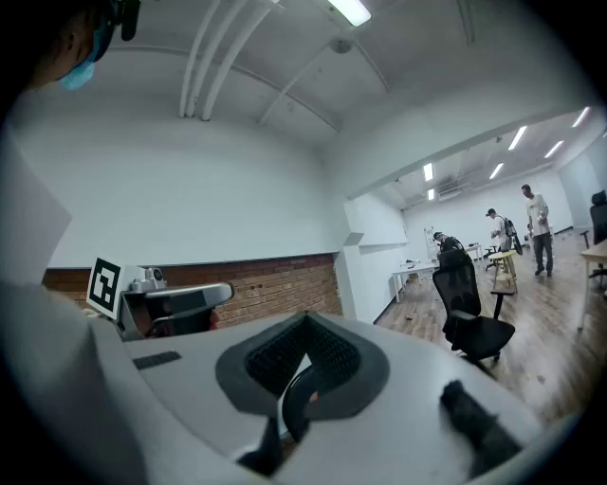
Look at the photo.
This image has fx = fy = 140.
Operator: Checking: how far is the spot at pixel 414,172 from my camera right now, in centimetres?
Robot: approx. 330.4 centimetres
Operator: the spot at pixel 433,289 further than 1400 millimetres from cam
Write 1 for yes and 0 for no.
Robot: 1
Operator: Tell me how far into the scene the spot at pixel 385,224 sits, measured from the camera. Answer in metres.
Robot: approx. 3.560 metres
